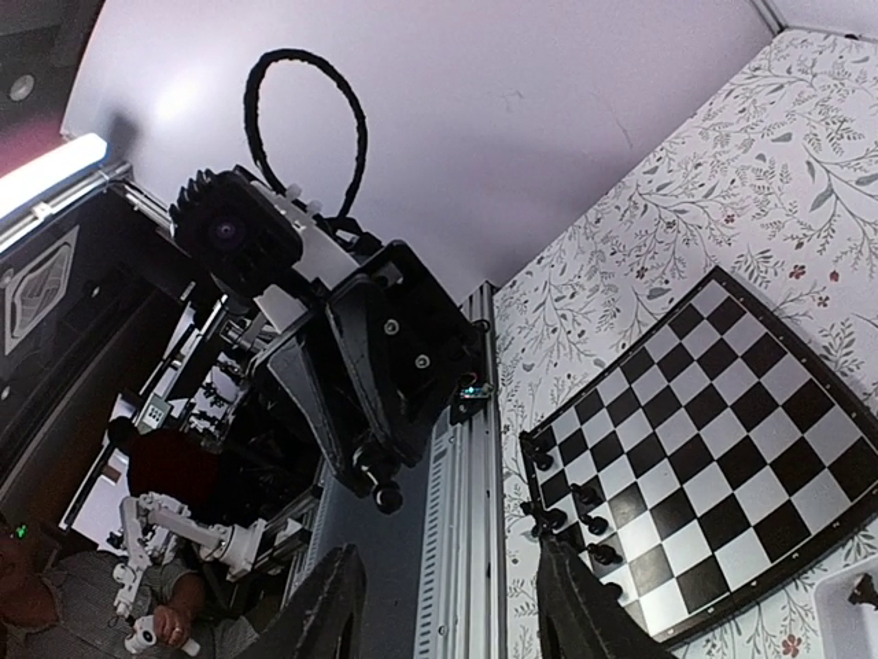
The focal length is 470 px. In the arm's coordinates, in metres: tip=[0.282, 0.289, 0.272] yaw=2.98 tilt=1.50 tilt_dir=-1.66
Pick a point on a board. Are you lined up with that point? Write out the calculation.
Board: at (727, 452)
Going straight down, the gripper lands at: (774, 657)
Gap right in the image ≈ 0.036 m (measured parallel to the ground, though from here the point appears left of the landing spot)
Gap up in the image ≈ 0.148 m
Image right, in the arm's axes = (cos(yaw), sin(yaw)) = (cos(2.98), sin(2.98)) = (-0.987, 0.161)
Image up, in the arm's axes = (-sin(yaw), cos(yaw)) = (-0.161, -0.987)
Move = gap right * image right + gap up * image up = 0.036 * (-0.987, 0.161) + 0.148 * (-0.161, -0.987) = (-0.059, -0.140) m
New position = tip + move = (0.282, 0.289) + (-0.059, -0.140) = (0.223, 0.149) m
Length of the move = sqrt((-0.059)^2 + (-0.140)^2) = 0.152 m
Lined up (within 0.02 m)? 0.152 >= 0.02, so no
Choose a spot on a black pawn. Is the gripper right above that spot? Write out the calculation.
Black pawn: at (605, 555)
Going straight down, the gripper lands at: (774, 657)
Gap right in the image ≈ -0.085 m
Gap up in the image ≈ 0.129 m
Image right, in the arm's axes = (cos(yaw), sin(yaw)) = (cos(2.98), sin(2.98)) = (-0.987, 0.161)
Image up, in the arm's axes = (-sin(yaw), cos(yaw)) = (-0.161, -0.987)
Move = gap right * image right + gap up * image up = -0.085 * (-0.987, 0.161) + 0.129 * (-0.161, -0.987) = (0.063, -0.141) m
New position = tip + move = (0.282, 0.289) + (0.063, -0.141) = (0.345, 0.148) m
Length of the move = sqrt(0.063^2 + (-0.141)^2) = 0.154 m
Lined up (within 0.02 m)? 0.154 >= 0.02, so no
